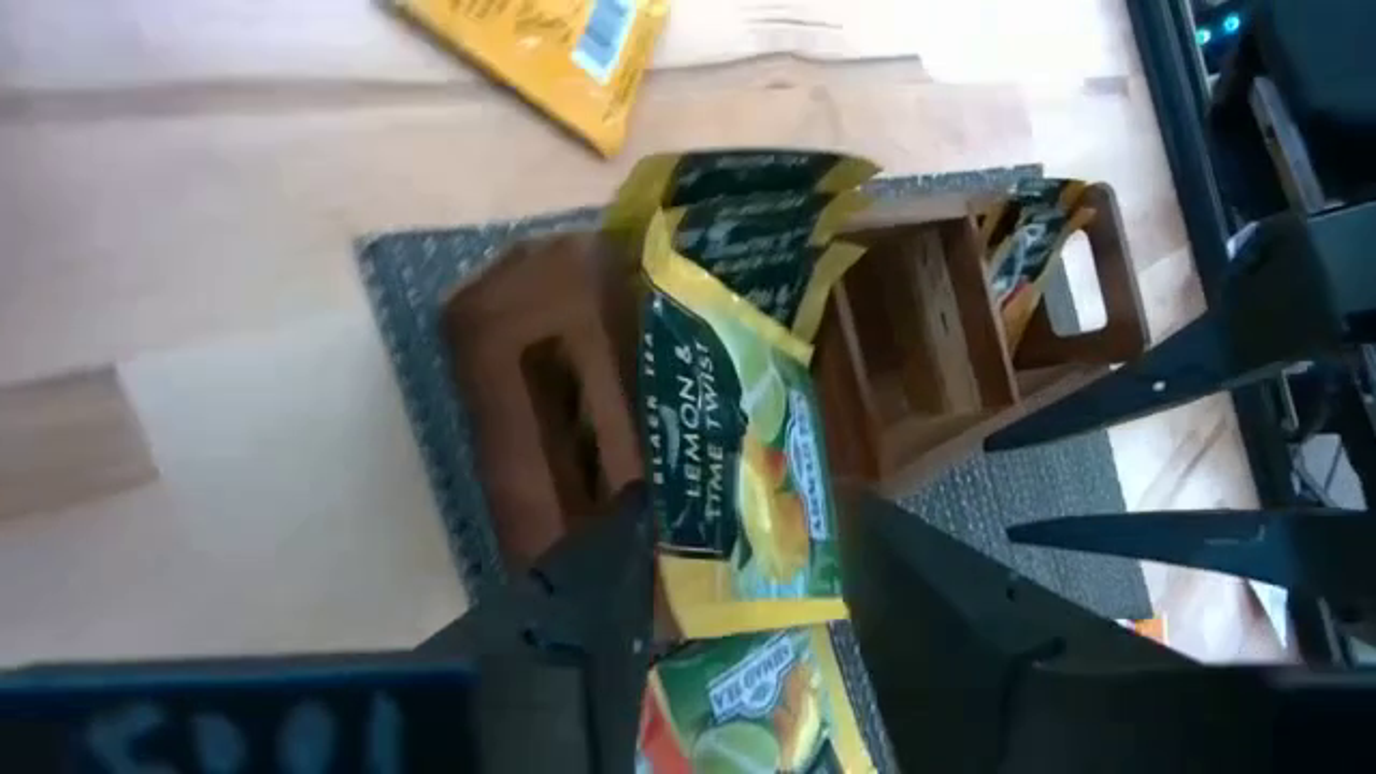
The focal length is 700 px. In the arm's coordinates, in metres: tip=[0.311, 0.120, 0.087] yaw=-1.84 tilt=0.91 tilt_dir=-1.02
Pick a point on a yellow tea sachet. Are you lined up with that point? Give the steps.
Yellow tea sachet: at (742, 504)
Going straight down, the gripper lands at: (723, 518)
Error right in the image ≈ 0.005 m
Error up in the image ≈ 0.002 m
Image right, in the arm's axes = (cos(yaw), sin(yaw)) = (cos(-1.84), sin(-1.84)) = (-0.266, -0.964)
Image up, in the arm's axes = (-sin(yaw), cos(yaw)) = (0.964, -0.266)
Move = error right × image right + error up × image up = 0.005 × (-0.266, -0.964) + 0.002 × (0.964, -0.266) = (0.001, -0.005) m
Target = tip + move = (0.311, 0.120) + (0.001, -0.005) = (0.312, 0.115) m
Length of the move = √(0.001² + (-0.005)²) = 0.005 m
Lined up (within 0.02 m)? 0.005 < 0.02, so yes
